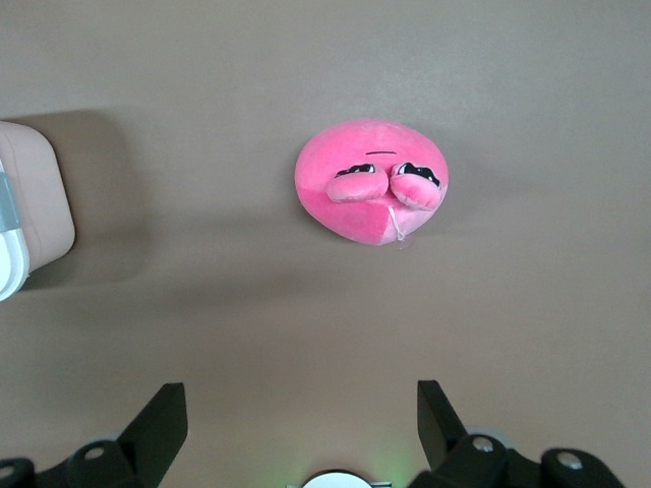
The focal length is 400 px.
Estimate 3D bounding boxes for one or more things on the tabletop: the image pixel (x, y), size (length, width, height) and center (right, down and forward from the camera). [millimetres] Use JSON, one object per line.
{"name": "pink plush toy", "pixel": [370, 182], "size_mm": [162, 147, 189], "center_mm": [49, -80, 468]}

